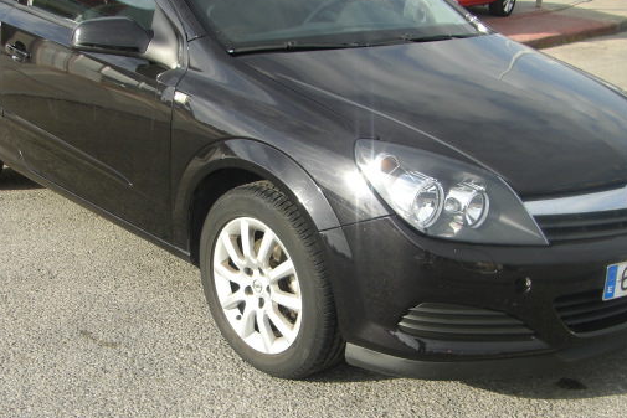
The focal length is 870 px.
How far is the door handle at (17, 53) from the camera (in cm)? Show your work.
Edges: (10, 43), (24, 62)
Actual span ≈ 10.4 cm
Span in pixels = √((24 - 10)² + (62 - 43)²) = 24 px
Depth = focal length · actual span / span in pixels = 870 · 10.4 / 24 = 377.0 cm
